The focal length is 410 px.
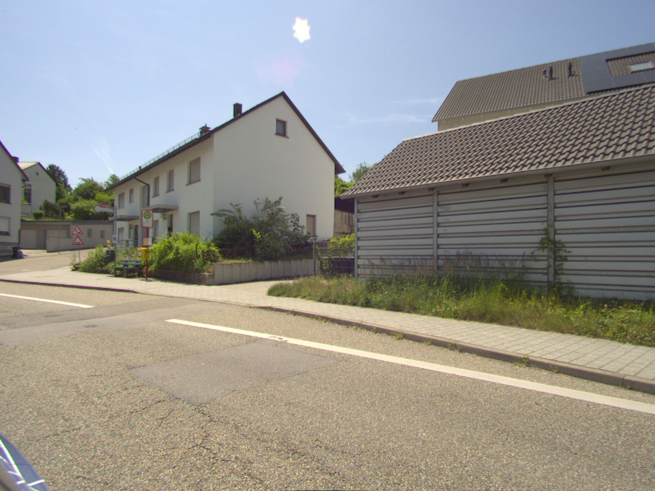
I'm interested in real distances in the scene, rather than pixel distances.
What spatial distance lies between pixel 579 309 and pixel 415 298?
303 cm

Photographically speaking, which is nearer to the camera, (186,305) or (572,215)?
(572,215)

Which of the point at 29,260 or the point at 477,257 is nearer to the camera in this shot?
the point at 477,257

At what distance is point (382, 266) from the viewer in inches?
392

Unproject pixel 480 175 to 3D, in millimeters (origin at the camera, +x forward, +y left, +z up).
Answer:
(8314, -3108, 1388)

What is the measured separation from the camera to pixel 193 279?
15209mm

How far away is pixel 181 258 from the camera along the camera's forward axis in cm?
1607

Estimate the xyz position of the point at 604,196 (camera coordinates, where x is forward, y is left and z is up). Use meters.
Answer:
(7.30, -4.95, 0.85)

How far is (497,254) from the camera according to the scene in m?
8.45

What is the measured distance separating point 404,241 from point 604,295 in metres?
4.30

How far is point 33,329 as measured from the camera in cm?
750

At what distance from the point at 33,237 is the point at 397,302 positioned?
167 ft

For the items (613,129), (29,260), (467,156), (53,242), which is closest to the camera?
(613,129)

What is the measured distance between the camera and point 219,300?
11.4 m

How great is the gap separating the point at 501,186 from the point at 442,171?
1452 mm

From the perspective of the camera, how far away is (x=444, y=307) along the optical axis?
27.0ft

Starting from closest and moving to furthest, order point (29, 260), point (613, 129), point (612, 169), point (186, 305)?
point (612, 169), point (613, 129), point (186, 305), point (29, 260)

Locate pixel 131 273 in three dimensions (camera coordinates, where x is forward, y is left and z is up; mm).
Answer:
(18514, 8905, -1262)

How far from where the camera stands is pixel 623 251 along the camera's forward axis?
7088 millimetres

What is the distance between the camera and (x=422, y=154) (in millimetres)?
11277

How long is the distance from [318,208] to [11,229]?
29656 millimetres

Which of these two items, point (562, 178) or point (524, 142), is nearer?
point (562, 178)

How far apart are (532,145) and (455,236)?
8.03 feet
